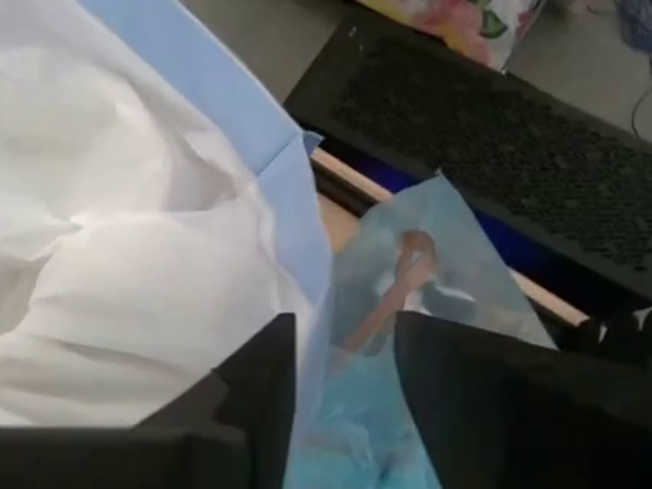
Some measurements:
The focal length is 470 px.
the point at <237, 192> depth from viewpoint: 16 centimetres
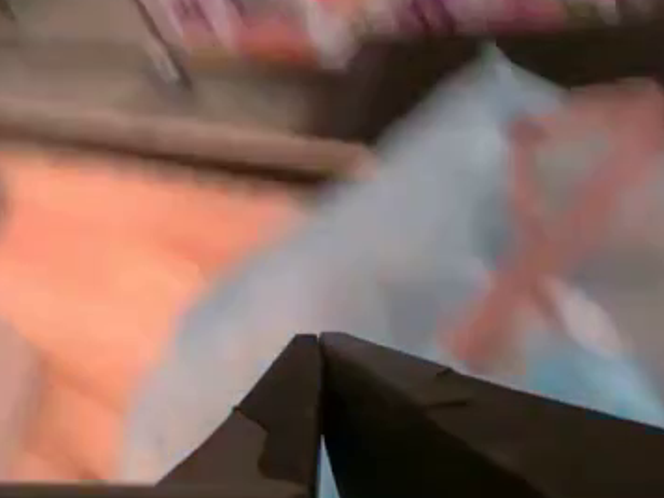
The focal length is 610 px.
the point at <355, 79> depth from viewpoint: 72 centimetres
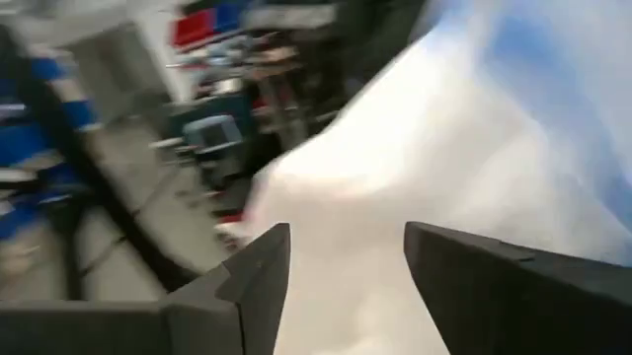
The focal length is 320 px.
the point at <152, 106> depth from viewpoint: 282 centimetres
